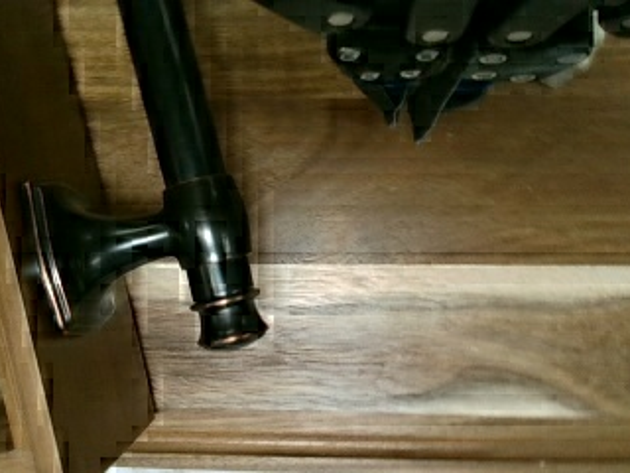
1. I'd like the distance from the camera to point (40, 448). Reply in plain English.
Point (40, 448) lies at roughly 17.1 centimetres from the camera.
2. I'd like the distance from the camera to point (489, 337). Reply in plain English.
Point (489, 337) lies at roughly 26.8 centimetres from the camera.
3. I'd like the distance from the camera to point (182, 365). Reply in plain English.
Point (182, 365) lies at roughly 27.0 centimetres from the camera.
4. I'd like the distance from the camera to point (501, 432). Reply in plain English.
Point (501, 432) lies at roughly 26.8 centimetres from the camera.
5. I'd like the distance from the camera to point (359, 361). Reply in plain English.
Point (359, 361) lies at roughly 26.9 centimetres from the camera.
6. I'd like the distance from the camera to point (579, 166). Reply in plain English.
Point (579, 166) lies at roughly 26.9 centimetres from the camera.
